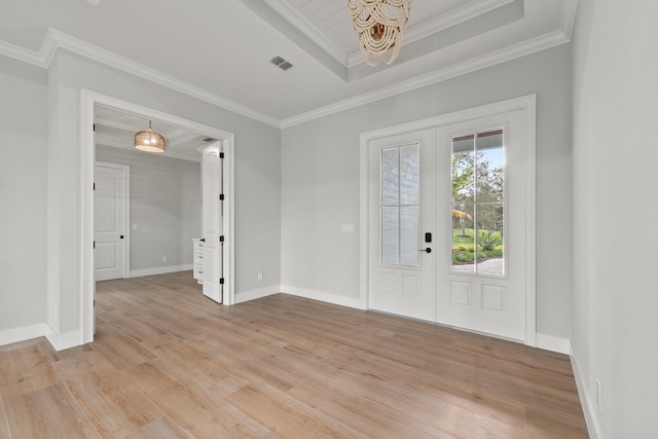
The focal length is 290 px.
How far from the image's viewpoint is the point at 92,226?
289cm

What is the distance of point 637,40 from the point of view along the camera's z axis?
937 millimetres

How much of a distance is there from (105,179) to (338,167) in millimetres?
5298

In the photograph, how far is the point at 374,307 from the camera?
393cm

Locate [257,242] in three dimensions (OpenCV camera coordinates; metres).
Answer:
(-1.16, 0.37, 4.64)

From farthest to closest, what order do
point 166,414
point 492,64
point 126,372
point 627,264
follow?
point 492,64
point 126,372
point 166,414
point 627,264

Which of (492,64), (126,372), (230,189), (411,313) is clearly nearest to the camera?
(126,372)

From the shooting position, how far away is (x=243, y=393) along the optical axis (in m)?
2.06

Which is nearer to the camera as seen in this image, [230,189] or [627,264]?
[627,264]

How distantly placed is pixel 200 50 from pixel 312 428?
3.49 metres

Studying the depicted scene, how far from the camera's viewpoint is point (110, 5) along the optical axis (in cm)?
238

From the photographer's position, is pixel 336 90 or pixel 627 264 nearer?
pixel 627 264

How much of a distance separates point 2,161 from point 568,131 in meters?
5.48

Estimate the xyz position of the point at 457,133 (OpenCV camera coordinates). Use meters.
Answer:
(1.46, -0.99, 3.26)

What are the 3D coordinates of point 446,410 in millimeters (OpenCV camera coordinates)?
(768, 1248, 1859)

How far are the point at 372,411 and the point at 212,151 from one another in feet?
13.5

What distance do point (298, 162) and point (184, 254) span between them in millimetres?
4635

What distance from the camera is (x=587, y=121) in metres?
1.82

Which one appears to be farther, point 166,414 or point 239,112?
point 239,112

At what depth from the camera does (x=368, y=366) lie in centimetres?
244

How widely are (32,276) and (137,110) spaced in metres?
2.09

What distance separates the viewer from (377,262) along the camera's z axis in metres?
3.89

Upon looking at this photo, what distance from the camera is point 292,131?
16.1 ft
